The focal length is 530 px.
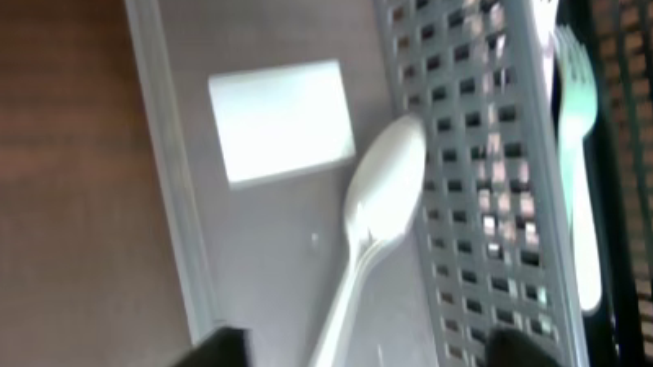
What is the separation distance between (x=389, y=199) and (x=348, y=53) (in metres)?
0.072

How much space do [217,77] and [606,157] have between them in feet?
0.701

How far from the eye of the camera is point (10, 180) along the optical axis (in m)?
0.204

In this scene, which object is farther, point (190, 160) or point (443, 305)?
point (443, 305)

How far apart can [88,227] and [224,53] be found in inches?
3.52

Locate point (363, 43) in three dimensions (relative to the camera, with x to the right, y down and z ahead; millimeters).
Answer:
(18, -67, 251)

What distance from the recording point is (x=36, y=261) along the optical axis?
207 mm

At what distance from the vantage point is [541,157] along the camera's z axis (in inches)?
7.00

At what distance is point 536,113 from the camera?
0.579ft

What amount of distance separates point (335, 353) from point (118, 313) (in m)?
0.095

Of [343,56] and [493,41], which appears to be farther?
[343,56]

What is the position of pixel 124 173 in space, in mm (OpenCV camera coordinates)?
(-80, -4, 217)

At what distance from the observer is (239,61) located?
0.231 metres

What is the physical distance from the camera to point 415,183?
246 millimetres

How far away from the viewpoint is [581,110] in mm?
273

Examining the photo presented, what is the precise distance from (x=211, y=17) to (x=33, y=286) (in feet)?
0.417

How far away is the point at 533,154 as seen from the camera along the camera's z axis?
18.1 cm

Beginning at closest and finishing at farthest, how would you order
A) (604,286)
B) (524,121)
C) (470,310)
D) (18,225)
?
(524,121)
(18,225)
(470,310)
(604,286)

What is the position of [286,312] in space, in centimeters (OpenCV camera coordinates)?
(-1.7, 5.7, 23.9)

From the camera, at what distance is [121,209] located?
217 millimetres

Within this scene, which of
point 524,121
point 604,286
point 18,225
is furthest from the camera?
point 604,286

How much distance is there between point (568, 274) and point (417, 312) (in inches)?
3.75
